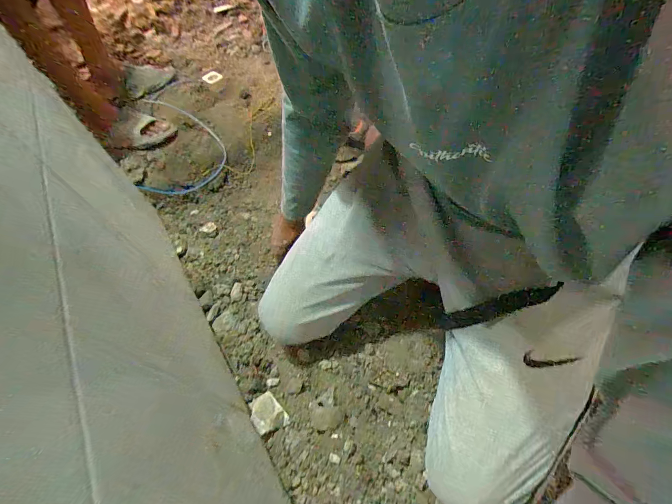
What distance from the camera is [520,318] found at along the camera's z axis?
0.41m

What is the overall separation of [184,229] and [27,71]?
1.327ft

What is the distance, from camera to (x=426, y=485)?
1.663 feet

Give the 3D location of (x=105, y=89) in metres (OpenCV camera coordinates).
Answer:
(-0.751, -0.529, 1.090)

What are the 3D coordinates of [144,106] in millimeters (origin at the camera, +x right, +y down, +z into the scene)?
(-648, -492, 1135)

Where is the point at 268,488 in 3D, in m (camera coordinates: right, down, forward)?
(-0.103, 0.359, 0.509)

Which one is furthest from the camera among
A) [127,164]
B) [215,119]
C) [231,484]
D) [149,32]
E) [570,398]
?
[149,32]

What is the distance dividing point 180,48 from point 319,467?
1.84 metres

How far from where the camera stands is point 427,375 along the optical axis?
58.8 cm

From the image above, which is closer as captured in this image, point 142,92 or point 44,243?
point 44,243

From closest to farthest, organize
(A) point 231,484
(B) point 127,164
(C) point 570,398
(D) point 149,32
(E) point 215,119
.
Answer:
(C) point 570,398
(A) point 231,484
(B) point 127,164
(E) point 215,119
(D) point 149,32

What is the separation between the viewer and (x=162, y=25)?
1.83 metres

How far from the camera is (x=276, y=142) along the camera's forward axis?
1.04 metres

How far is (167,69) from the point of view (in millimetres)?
1360

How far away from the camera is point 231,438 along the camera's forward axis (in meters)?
0.54

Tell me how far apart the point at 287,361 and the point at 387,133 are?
44.5 centimetres

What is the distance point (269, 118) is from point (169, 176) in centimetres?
36.1

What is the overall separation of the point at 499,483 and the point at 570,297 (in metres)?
0.23

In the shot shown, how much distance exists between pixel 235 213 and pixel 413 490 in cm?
71.5

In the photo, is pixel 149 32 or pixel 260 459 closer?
pixel 260 459

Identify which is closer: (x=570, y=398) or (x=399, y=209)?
(x=570, y=398)

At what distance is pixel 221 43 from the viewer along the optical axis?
4.865ft

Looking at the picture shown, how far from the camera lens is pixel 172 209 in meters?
0.93
